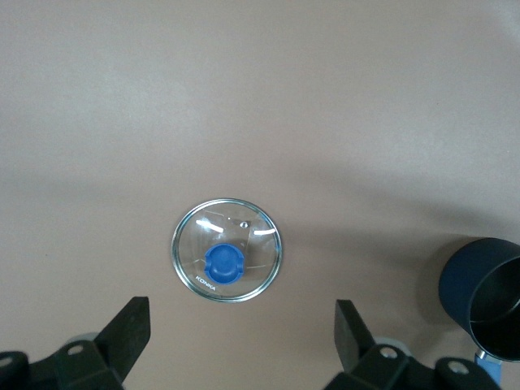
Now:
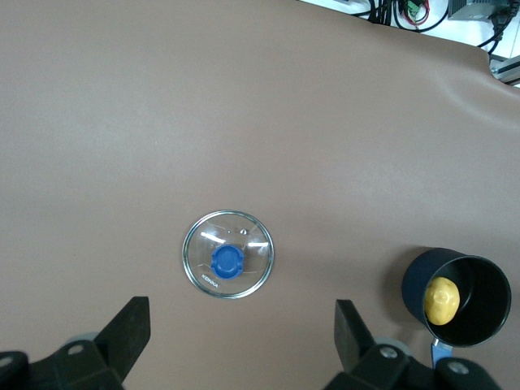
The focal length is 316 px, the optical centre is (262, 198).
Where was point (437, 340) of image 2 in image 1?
[483, 352]
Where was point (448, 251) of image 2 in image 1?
[502, 243]
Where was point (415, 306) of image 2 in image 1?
[457, 312]
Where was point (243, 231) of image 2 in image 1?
[243, 224]
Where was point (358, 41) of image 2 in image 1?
out of view
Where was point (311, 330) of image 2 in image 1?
[328, 334]
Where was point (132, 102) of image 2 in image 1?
[96, 65]
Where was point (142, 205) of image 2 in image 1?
[120, 195]
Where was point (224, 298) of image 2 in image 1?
[225, 302]
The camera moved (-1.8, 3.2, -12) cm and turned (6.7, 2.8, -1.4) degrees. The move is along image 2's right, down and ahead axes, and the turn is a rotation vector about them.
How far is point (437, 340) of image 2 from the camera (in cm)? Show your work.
Match in image 1: (483, 352)
Lens distortion: small
Without the rotation = (483, 352) rotated by (-6.7, -2.8, 1.4) degrees = (470, 400)
Shift in y = 400 - 340 = 60 px
Pixels from centre = 400 - 198 = 202 px
Depth = (focal length * move down - pixels from centre * move ahead) / shift = (316 * 3.2 - 202 * (-12)) / 60 = (1011.2 - (-2424)) / 60 = 3435.2 / 60 = 57.3 cm
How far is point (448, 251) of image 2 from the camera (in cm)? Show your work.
Match in image 1: (502, 243)
Lens distortion: small
Without the rotation = (502, 243) rotated by (-6.7, -2.8, 1.4) degrees = (482, 285)
Shift in x = 482 - 448 = 34 px
Pixels from centre = 482 - 262 = 220 px
Depth = (focal length * move right - pixels from centre * move ahead) / shift = (316 * (-1.8) - 220 * (-12)) / 34 = (-568.8 - (-2640)) / 34 = 2071.2 / 34 = 60.9 cm
